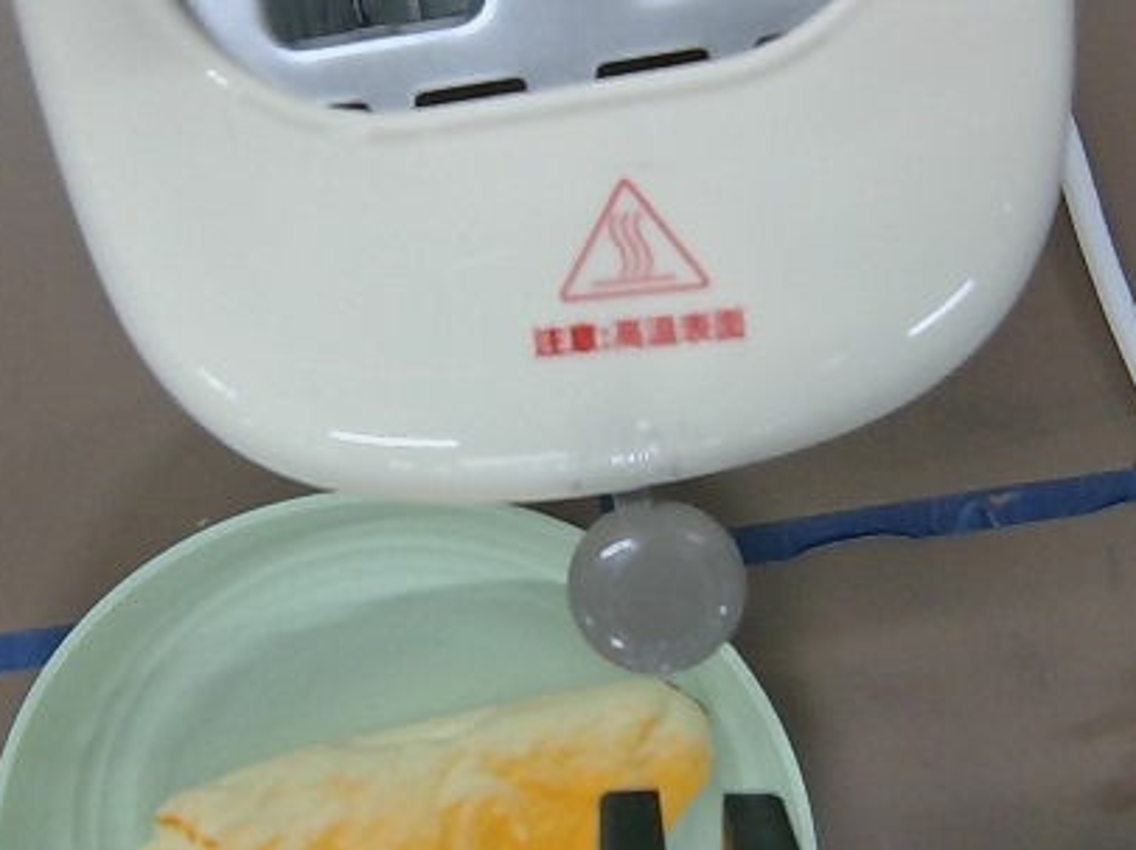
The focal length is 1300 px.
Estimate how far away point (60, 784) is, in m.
0.316
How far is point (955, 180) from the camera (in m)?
0.155
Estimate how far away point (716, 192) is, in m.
0.153
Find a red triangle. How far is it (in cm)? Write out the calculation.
Position in the image: (632, 256)
Edge pixels: (623, 180), (636, 295)
Apparent span = sqrt((636 - 623)**2 + (295 - 180)**2) = 116 px
Physical span ~ 1.4 cm
Depth = focal length * physical span / apparent span = 1300 * 1.4 / 116 = 15.7 cm
